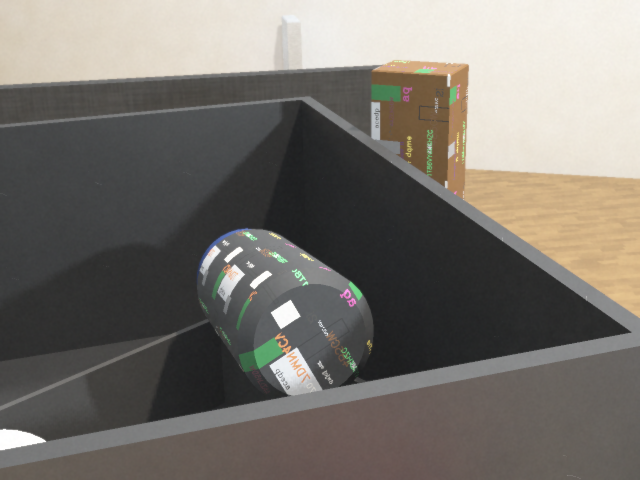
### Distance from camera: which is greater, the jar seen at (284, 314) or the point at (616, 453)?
the jar seen at (284, 314)

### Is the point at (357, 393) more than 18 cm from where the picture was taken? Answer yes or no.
yes

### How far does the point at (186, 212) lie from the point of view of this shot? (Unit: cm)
63.4 cm

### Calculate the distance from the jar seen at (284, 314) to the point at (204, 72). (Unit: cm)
355.9 cm

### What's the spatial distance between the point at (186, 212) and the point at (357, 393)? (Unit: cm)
39.5 cm

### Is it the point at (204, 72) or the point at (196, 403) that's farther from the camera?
the point at (204, 72)

